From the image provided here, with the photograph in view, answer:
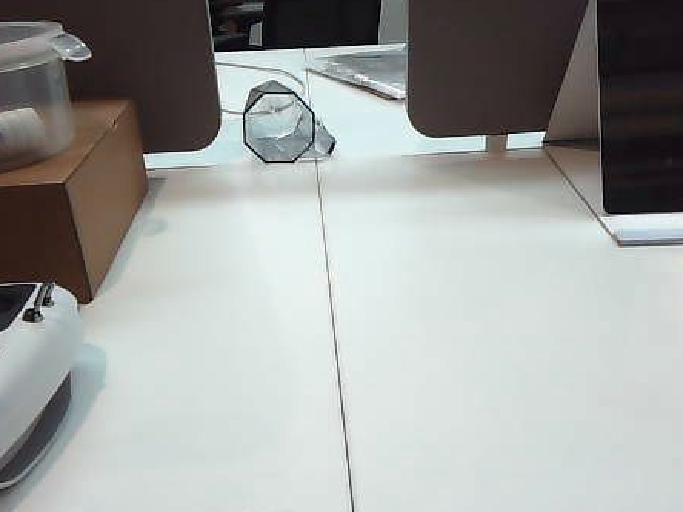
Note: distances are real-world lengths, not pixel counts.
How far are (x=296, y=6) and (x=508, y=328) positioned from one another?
1.95 m

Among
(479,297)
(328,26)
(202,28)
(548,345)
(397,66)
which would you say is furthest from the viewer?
(328,26)

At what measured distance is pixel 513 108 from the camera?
0.71 metres

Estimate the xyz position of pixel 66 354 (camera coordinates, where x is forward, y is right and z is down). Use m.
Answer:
(0.355, -0.140, 0.050)

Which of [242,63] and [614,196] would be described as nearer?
[614,196]

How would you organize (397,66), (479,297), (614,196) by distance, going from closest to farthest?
(479,297), (614,196), (397,66)

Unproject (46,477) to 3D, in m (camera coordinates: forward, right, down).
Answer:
(0.330, -0.139, 0.105)

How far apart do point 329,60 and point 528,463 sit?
0.91 m

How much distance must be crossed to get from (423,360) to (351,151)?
0.39 meters

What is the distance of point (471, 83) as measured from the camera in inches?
27.48

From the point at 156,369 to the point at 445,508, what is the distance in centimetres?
18.9

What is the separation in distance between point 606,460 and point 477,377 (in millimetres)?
83

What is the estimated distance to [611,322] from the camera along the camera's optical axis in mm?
434

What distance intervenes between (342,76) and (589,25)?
0.48m

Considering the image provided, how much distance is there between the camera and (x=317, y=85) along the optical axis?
1.04 m

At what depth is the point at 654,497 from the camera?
0.30 m

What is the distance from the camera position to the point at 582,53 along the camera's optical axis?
656 mm

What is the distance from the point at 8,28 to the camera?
1.753 ft

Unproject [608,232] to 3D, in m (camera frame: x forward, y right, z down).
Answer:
(0.549, 0.209, -0.018)

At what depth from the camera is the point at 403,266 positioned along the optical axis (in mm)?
511

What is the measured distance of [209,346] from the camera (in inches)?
16.72

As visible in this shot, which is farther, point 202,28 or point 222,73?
point 222,73

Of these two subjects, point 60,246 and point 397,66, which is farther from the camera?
point 397,66
